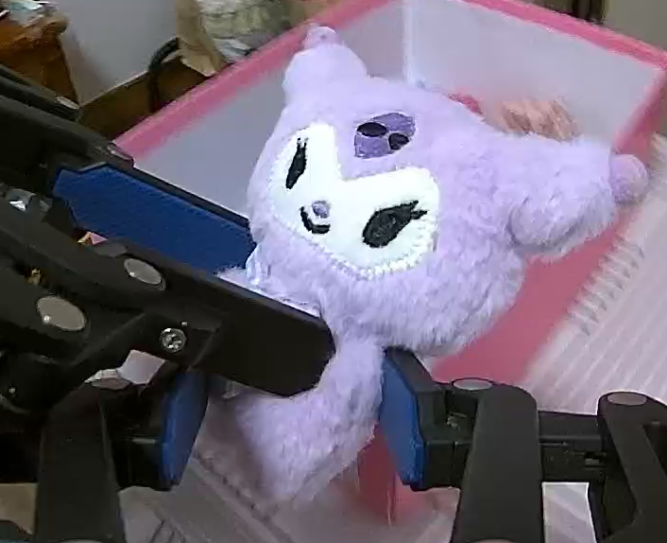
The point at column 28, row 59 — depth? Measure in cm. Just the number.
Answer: 104.5
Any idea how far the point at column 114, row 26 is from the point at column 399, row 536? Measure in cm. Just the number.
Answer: 152.7
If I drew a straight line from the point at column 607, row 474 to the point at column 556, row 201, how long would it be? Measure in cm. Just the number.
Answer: 7.6
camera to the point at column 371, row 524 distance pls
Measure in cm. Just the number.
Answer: 30.9
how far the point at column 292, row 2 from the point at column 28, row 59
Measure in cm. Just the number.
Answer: 47.9
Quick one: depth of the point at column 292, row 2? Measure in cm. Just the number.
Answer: 120.3
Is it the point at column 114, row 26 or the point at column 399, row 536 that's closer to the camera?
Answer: point at column 399, row 536
